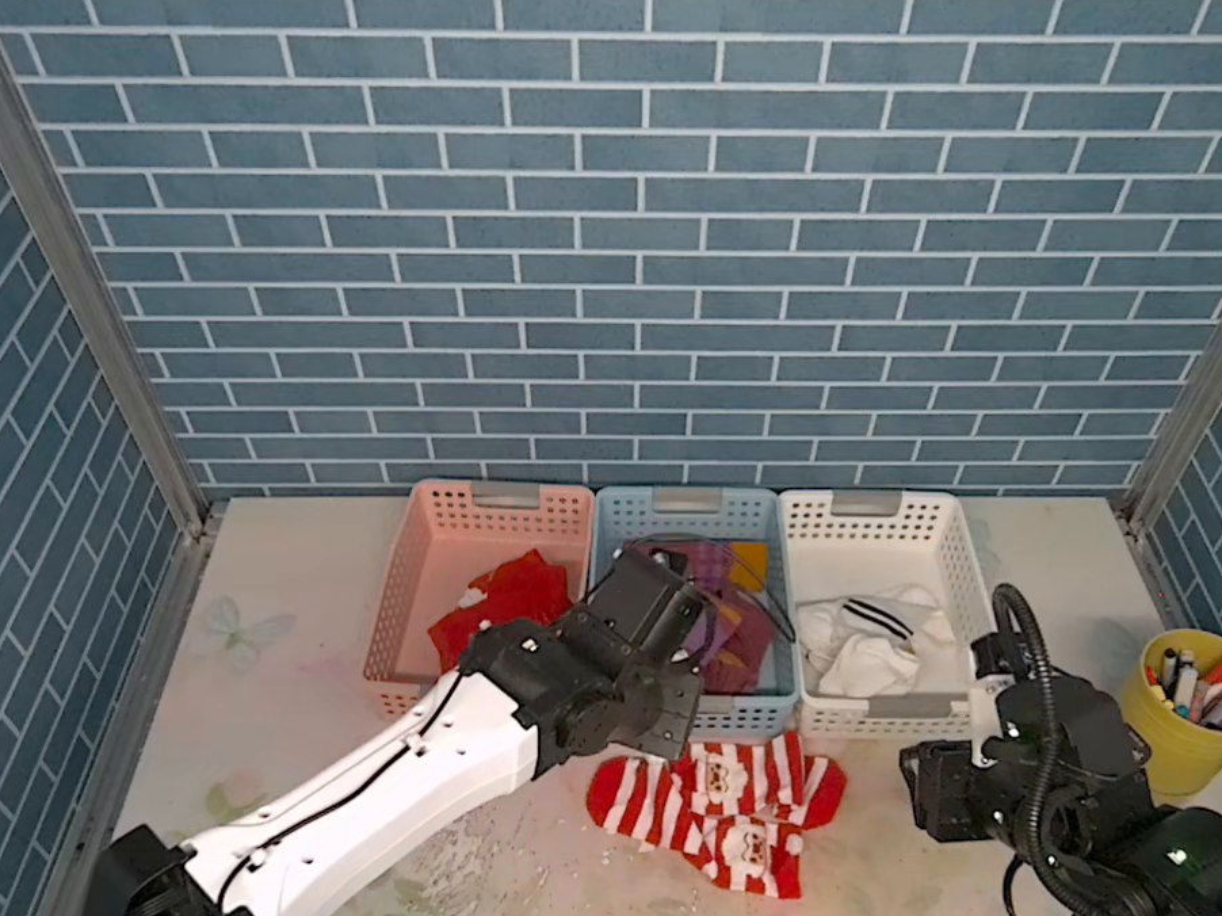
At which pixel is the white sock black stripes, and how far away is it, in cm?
(875, 652), 100.5 cm
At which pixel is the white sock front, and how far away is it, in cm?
(904, 613), 107.3 cm
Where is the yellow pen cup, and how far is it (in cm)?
(1201, 698), 92.4 cm
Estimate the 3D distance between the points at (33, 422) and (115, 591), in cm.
21.9
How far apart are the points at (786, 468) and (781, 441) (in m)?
0.05
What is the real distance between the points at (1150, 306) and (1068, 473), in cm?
23.9
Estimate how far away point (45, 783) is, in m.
0.97
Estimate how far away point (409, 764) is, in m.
0.51
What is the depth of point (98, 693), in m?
1.07
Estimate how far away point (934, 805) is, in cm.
70.2
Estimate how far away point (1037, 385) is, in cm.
113.6
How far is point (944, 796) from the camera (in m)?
0.70
